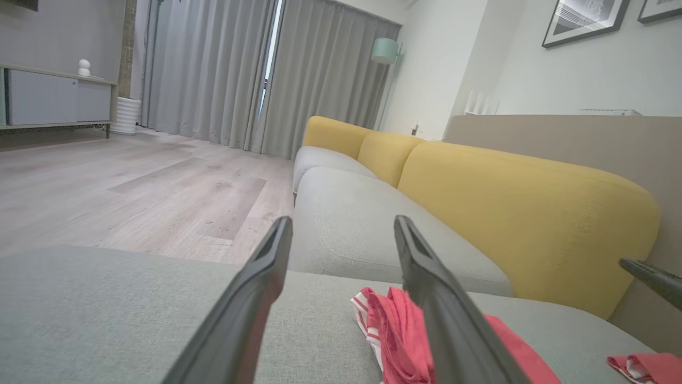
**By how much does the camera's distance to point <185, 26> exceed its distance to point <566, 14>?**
1.622 m

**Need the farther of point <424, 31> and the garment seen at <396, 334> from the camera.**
point <424, 31>

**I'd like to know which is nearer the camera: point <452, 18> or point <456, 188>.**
point <456, 188>

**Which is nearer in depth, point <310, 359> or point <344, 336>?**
point <310, 359>

